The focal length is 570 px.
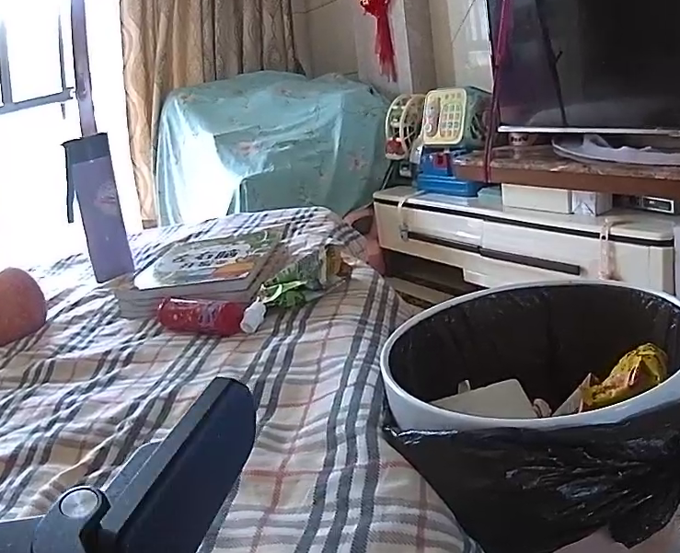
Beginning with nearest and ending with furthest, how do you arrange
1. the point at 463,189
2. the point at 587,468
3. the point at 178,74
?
the point at 587,468 < the point at 463,189 < the point at 178,74

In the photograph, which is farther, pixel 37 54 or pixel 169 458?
pixel 37 54

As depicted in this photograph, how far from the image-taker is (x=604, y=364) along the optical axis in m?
0.400

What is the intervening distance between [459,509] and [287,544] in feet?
0.282

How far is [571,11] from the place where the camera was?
129.8 centimetres

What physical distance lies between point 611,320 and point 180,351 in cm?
35.4

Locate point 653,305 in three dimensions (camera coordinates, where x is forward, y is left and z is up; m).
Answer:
(0.351, -0.215, -0.024)

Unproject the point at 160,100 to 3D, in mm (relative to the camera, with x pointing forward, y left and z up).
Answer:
(2539, 894, 798)

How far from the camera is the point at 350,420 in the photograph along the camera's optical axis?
319mm

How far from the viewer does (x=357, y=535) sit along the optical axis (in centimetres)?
23.9

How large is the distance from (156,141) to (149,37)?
0.496 metres

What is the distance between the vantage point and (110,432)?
0.360 m

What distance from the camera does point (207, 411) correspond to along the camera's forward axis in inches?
4.09

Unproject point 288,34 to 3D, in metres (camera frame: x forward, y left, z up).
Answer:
(2.835, 0.323, 1.263)

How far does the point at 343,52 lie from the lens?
8.620 feet

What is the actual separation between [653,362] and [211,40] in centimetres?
277.7

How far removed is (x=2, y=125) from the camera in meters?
3.456

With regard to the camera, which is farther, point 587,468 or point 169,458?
point 587,468

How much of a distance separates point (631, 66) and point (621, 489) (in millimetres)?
1297

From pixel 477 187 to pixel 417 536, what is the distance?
1533 millimetres

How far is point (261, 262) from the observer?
0.622 meters

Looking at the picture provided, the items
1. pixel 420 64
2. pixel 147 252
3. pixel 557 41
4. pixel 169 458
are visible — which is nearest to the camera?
pixel 169 458

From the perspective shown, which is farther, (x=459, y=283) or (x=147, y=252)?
(x=459, y=283)
